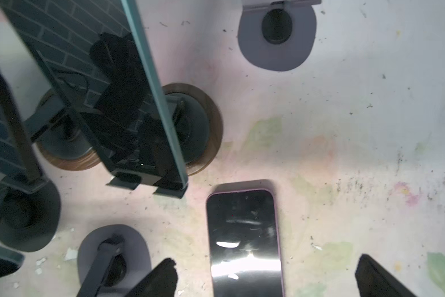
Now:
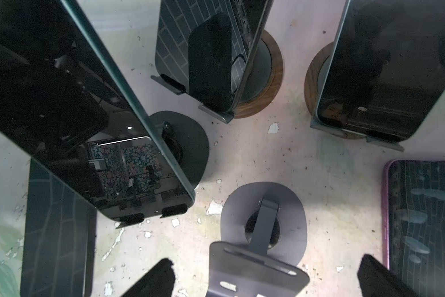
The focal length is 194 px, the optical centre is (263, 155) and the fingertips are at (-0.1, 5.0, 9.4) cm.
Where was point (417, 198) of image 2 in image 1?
[231, 226]
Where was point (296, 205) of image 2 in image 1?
[139, 242]
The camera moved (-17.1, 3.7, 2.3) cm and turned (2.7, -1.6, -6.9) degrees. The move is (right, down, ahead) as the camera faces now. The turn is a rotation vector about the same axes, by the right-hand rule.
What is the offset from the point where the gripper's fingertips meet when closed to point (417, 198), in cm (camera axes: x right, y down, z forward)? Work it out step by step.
Match in image 1: (231, 226)
Lens distortion: small
With the camera's turn undone = (231, 226) rotated by (-2.7, 1.6, 6.9) degrees = (227, 232)
Disparity in x = 227 - 417 = -190 px
Pixels from centre = 227 - 263 = -36 px
Depth = (focal length · move right - pixels from centre · move ahead) / disparity = (194 · (-17.1) - (-36) · 2.3) / (-190) = (-3317.4 - (-82.8)) / (-190) = -3234.6 / (-190) = 17.0 cm
Right of the camera ≈ 13.5 cm
Down from the camera ≈ 3.5 cm
From the fingertips = (right, down, depth) - fingertips = (13.5, 3.5, 17.0) - (-0.1, 5.0, 9.4) = (13.6, -1.5, 7.6) cm
Would closing now pinch that exact spot? no
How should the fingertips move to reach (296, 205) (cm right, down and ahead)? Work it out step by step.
Match in image 1: (139, 242)
Lens distortion: small
With the camera's turn undone = (139, 242) rotated by (-2.7, 1.6, 6.9) degrees = (134, 236)
Disparity in x = 134 - 296 = -162 px
Pixels from centre = 134 - 263 = -129 px
Depth = (focal length · move right - pixels from centre · move ahead) / disparity = (194 · (-17.1) - (-129) · 2.3) / (-162) = (-3317.4 - (-296.7)) / (-162) = -3020.7 / (-162) = 18.6 cm
Right of the camera ≈ 3.1 cm
Down from the camera ≈ 4.5 cm
From the fingertips = (right, down, depth) - fingertips = (3.1, 4.5, 18.6) - (-0.1, 5.0, 9.4) = (3.2, -0.5, 9.2) cm
Would closing now pinch that exact spot? no
